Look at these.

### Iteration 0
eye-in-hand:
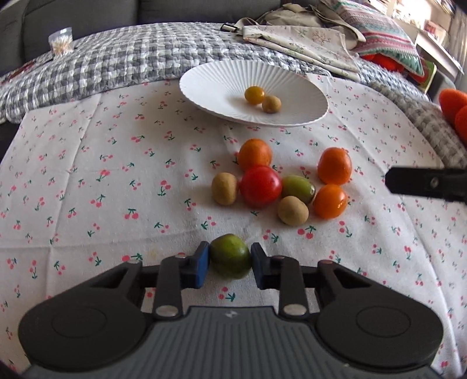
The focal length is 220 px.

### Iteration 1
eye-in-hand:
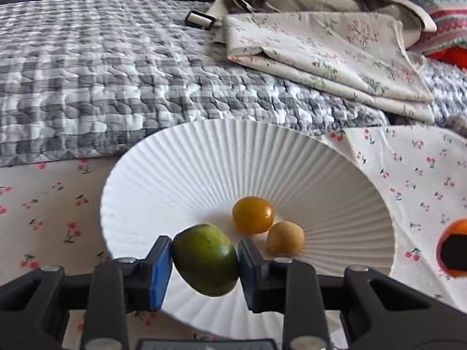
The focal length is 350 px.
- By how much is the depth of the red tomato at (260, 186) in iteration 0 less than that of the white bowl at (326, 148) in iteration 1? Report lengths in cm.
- 11.8 cm
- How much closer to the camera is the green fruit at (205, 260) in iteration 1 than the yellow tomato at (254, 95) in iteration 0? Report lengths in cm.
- 16.1 cm
